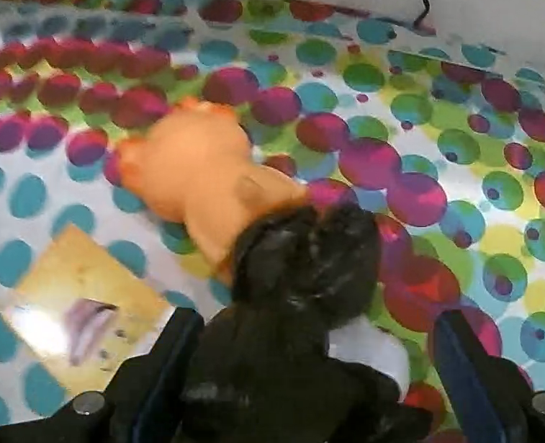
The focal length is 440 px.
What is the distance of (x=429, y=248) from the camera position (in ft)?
0.638

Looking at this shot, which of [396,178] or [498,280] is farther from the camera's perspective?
[396,178]

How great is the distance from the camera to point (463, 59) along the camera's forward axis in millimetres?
251

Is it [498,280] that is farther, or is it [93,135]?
[93,135]

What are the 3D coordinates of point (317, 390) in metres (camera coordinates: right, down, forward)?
(0.011, 0.043, 0.105)

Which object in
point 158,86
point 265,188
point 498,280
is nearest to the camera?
point 265,188

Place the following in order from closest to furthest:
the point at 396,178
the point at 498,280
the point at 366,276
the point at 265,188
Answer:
1. the point at 366,276
2. the point at 265,188
3. the point at 498,280
4. the point at 396,178

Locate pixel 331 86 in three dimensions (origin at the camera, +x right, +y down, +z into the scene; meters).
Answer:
(0.033, -0.076, 0.240)

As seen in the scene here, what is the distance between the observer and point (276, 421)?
9.8cm

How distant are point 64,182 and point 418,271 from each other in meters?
0.180

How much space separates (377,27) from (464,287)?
0.174 meters

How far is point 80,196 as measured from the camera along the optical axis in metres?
0.209

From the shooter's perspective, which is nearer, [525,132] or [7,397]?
[7,397]

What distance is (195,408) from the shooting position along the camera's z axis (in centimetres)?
9.5

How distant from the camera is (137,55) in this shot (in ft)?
0.837

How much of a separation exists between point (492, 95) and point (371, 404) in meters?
0.211

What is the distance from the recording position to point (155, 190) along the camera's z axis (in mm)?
173

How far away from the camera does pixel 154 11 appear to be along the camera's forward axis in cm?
27.6

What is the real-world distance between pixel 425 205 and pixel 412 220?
0.037ft

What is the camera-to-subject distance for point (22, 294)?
0.506 feet

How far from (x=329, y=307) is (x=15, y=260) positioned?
15.7 centimetres

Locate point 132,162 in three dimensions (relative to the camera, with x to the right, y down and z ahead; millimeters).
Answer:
(-60, -24, 180)

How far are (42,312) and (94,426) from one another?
0.319 ft
